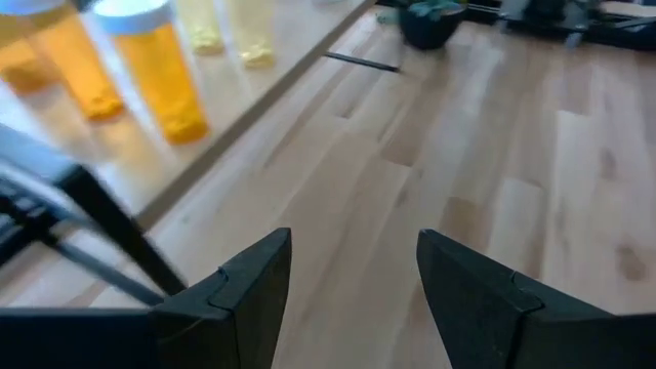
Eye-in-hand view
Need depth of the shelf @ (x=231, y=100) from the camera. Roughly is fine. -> 18 centimetres or so.
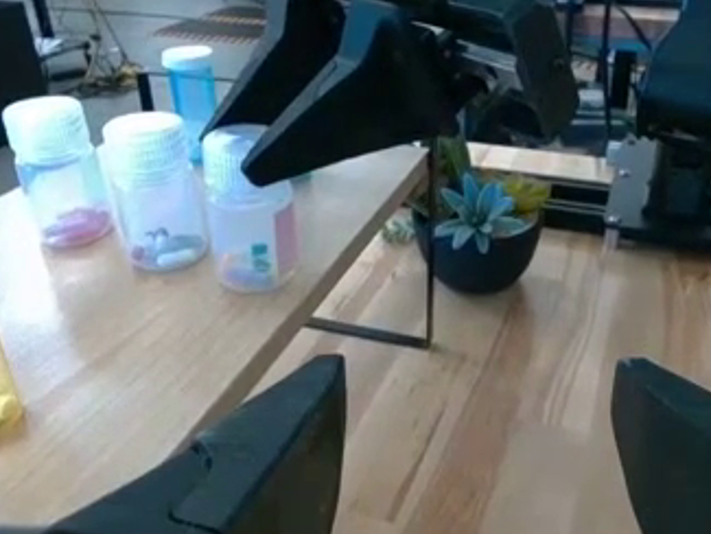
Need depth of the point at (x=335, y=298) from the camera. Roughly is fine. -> 57 centimetres or so.
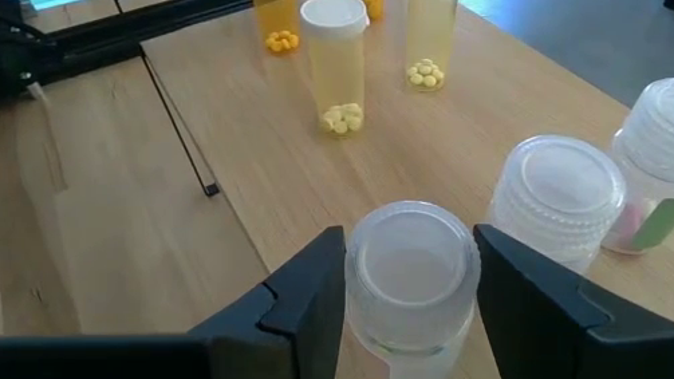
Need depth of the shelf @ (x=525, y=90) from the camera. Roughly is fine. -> 22 centimetres or so.
